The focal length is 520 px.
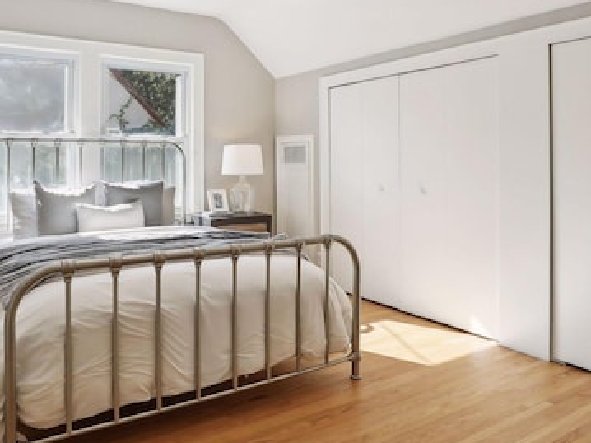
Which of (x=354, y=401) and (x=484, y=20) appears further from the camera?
(x=484, y=20)

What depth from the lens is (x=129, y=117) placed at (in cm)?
439

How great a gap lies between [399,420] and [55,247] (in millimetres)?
1864

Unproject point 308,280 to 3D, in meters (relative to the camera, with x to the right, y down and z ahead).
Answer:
(0.06, 0.29, 2.65)

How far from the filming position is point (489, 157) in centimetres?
348

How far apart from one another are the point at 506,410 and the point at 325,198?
97.9 inches

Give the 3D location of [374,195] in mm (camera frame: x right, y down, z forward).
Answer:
(622, -224, 4315)

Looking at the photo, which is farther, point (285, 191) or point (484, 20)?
point (285, 191)

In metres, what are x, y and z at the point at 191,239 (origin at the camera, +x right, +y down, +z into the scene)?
(-0.59, 0.10, 2.91)

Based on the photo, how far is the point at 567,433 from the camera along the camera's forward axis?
241cm

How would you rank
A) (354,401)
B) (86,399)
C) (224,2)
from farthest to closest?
(224,2), (354,401), (86,399)

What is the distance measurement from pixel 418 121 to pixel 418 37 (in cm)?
61

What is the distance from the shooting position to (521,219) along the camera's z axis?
3.34m

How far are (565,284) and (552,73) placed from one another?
3.94 ft

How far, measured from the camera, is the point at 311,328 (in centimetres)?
266

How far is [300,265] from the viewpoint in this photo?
2610mm

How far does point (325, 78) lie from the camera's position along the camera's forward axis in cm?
456

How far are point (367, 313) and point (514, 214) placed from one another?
1316mm

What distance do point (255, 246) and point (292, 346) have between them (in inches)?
21.3

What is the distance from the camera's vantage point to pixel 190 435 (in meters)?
2.21

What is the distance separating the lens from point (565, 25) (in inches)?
118

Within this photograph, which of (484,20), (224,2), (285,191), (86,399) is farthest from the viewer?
(285,191)

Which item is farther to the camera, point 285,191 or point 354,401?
point 285,191
